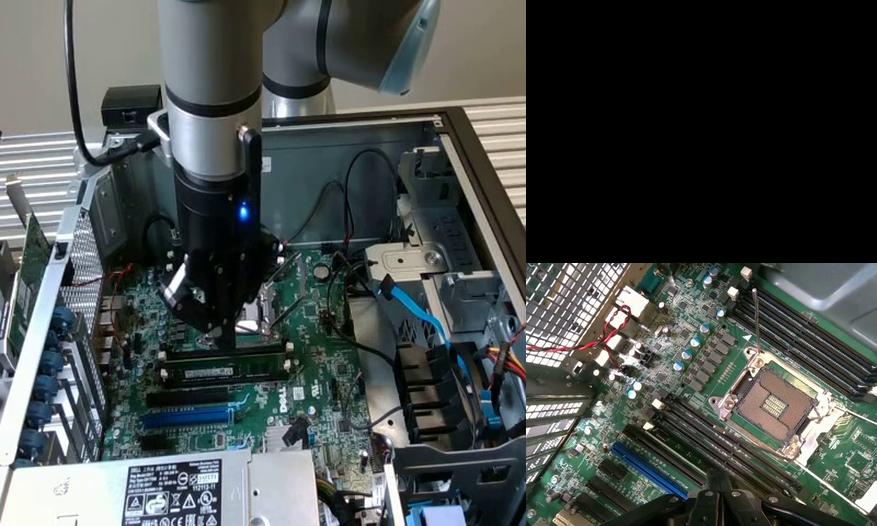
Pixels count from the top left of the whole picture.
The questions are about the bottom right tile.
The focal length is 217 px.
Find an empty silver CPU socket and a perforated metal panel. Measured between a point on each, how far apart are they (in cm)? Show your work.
Empty silver CPU socket: pixel (776, 405), depth ≈ 19.9 cm
Perforated metal panel: pixel (565, 307), depth ≈ 14.0 cm
Difference in the image plane ≈ 17.2 cm
Depth difference = 19.9 − 14.0 = 5.9 cm
Distance = √(difference in the image plane² + depth difference²) = √(17.2² + 5.9²) = 18.2 cm
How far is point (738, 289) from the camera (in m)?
0.188
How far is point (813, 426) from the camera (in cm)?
19.0
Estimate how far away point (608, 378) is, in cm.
20.7
